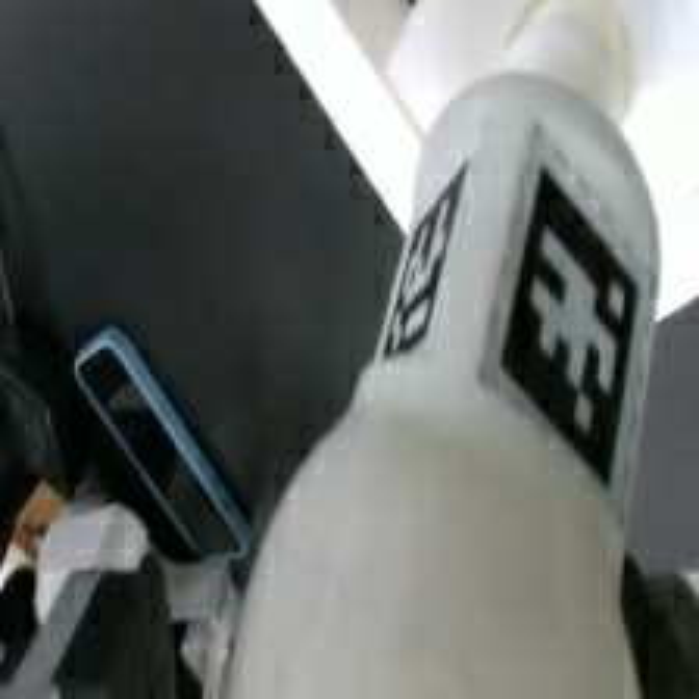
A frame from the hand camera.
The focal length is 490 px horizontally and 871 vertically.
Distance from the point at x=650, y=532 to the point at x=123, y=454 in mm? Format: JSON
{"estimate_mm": 396}
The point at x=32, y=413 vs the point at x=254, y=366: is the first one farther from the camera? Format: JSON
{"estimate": true}
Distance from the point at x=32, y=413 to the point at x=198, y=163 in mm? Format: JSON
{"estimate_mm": 256}
